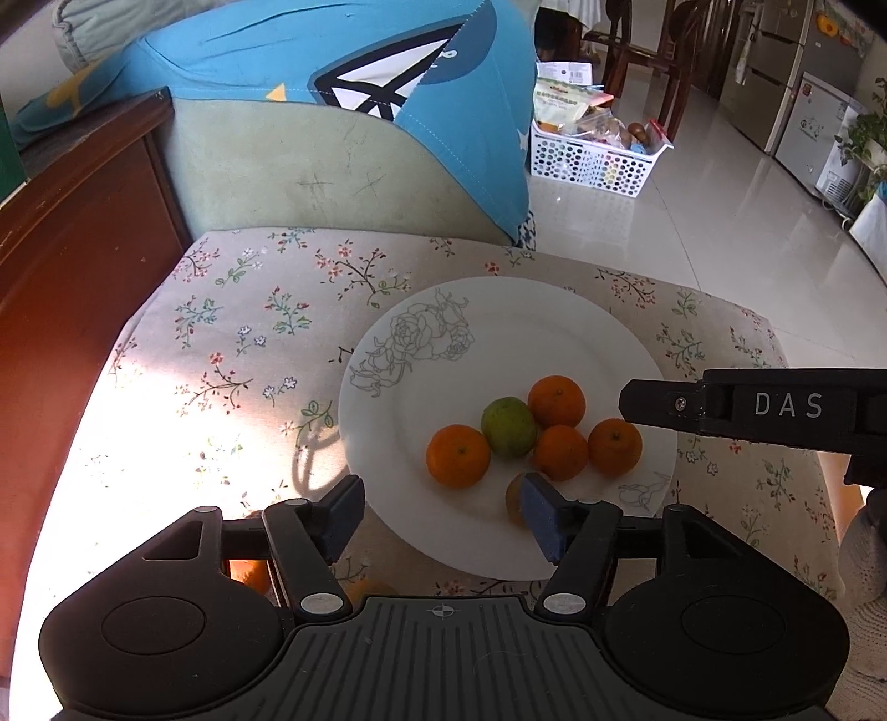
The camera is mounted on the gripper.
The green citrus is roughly 27 millimeters across.
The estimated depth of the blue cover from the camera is 232 millimeters.
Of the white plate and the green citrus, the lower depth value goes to the green citrus.
